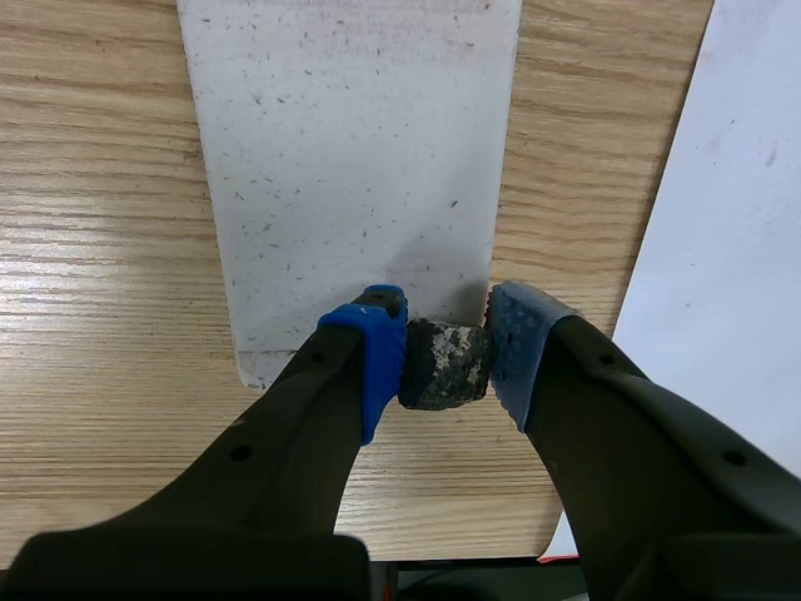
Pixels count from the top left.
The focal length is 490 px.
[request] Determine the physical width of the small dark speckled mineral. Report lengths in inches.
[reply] 0.9 inches
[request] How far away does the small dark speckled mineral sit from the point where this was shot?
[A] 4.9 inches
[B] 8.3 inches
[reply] [A] 4.9 inches
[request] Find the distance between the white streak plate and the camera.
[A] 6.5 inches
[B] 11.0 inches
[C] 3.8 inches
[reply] [C] 3.8 inches
